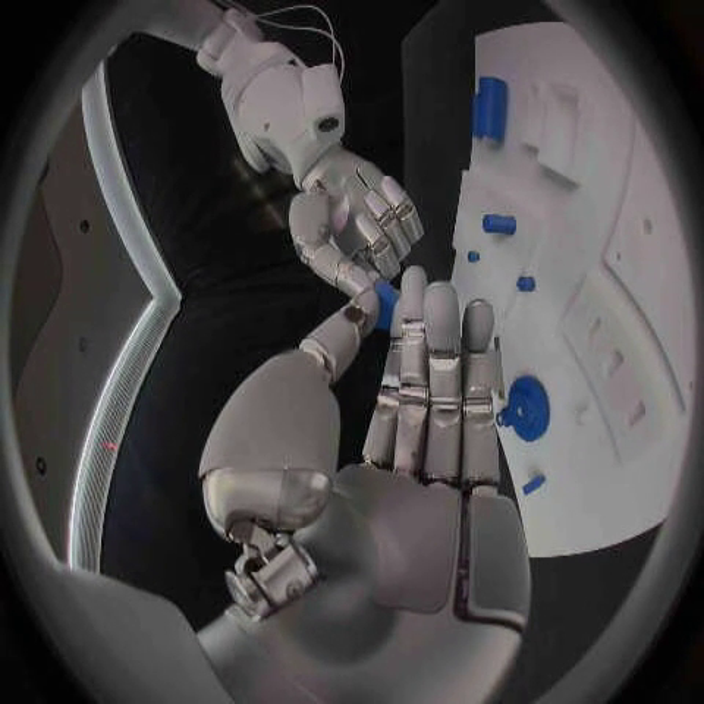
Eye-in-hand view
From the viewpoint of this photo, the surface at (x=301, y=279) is 1.155 m away.
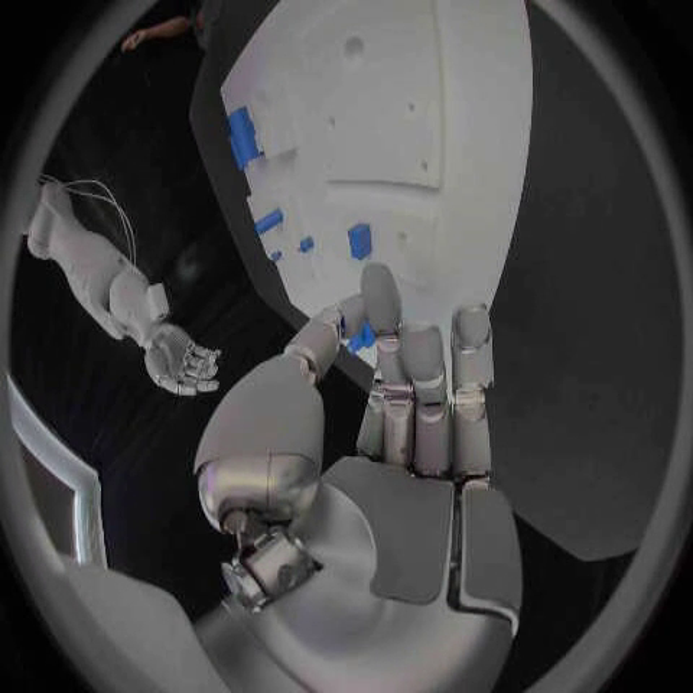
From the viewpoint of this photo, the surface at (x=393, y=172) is 0.114 m away.
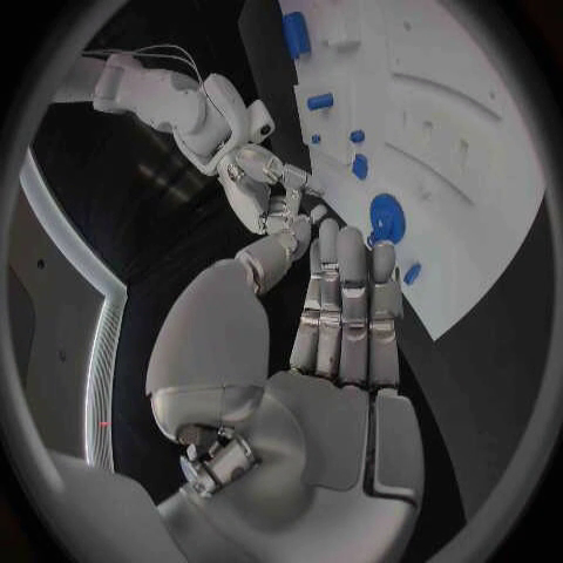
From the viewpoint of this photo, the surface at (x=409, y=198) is 0.150 m away.
